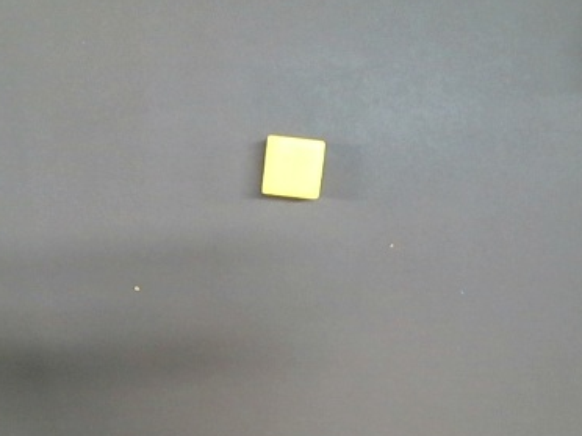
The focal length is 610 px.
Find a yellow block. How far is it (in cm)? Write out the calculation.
Pixel: (293, 160)
Endpoints: (290, 197), (296, 138)
Span in the image = sqrt((296 - 290)**2 + (197 - 138)**2) = 59 px
Actual span ~ 5.0 cm
Distance from the camera = focal length * actual span / span in the image = 610 * 5.0 / 59 = 51.7 cm
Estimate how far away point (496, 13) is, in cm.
52.9
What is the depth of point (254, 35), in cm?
53.9
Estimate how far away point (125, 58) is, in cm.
54.5
